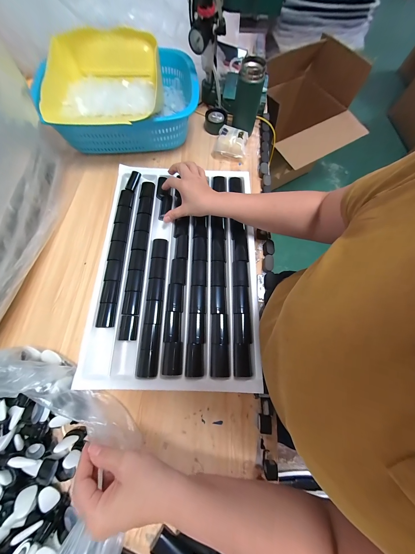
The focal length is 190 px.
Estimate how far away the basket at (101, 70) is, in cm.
47.0
